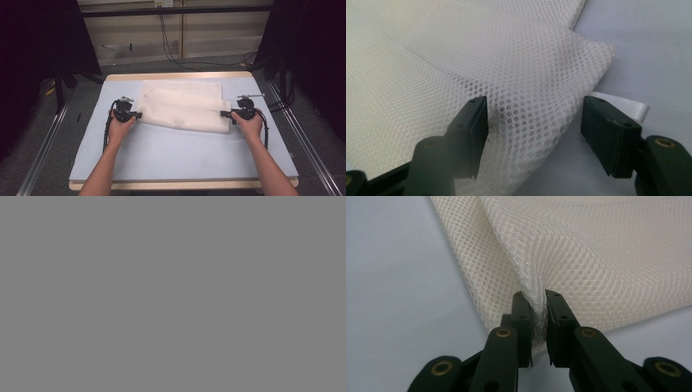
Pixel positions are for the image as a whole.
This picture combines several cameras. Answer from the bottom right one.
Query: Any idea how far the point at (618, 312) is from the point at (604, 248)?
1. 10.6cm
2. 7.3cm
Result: 2.
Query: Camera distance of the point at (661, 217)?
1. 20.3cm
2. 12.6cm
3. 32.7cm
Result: 1.
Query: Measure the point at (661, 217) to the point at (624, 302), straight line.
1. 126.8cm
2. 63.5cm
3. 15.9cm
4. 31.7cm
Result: 3.
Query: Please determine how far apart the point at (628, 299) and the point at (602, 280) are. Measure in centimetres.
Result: 2.2cm
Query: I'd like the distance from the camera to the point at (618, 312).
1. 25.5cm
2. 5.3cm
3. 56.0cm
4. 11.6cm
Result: 4.
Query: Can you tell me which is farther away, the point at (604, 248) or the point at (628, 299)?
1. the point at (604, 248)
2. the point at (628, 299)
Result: 1.
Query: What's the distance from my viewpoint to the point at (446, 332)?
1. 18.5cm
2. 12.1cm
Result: 2.
